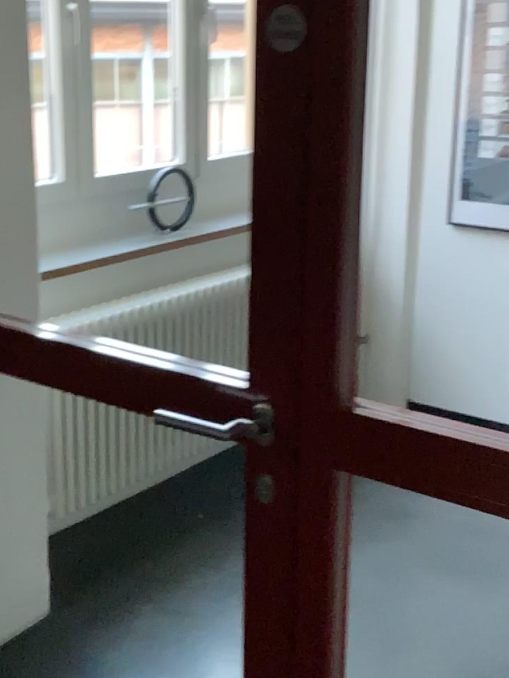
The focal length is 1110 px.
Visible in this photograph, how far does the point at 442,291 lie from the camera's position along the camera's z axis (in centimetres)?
443

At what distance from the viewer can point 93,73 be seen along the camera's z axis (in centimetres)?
365

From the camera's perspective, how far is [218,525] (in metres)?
3.69

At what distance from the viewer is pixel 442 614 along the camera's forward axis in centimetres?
313

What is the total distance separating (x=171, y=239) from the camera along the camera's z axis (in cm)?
397

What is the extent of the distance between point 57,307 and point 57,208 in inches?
14.7

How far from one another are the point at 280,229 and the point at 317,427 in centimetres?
29

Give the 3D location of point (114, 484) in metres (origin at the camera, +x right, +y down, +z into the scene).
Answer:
(-0.45, 0.46, 3.55)

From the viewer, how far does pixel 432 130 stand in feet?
14.0

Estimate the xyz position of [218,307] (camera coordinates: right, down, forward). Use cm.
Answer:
(-12, -11, 376)

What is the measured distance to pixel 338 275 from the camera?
1532 mm

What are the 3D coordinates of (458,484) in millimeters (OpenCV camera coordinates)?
(268, 191, 1474)

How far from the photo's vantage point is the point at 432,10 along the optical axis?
13.7ft

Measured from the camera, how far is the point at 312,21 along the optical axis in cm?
143
